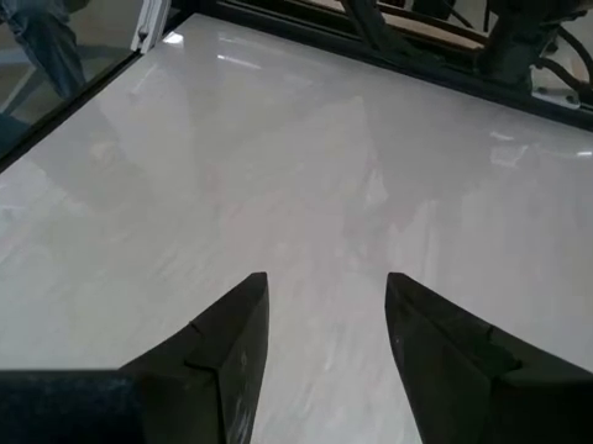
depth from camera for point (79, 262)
25.9cm
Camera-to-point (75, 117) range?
34.4cm
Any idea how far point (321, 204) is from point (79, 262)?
17.8cm
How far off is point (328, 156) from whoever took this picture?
35.7cm
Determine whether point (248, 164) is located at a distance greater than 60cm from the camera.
no
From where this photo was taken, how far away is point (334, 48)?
46.8cm
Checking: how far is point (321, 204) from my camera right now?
32.0cm
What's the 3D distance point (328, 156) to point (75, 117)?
22.3cm
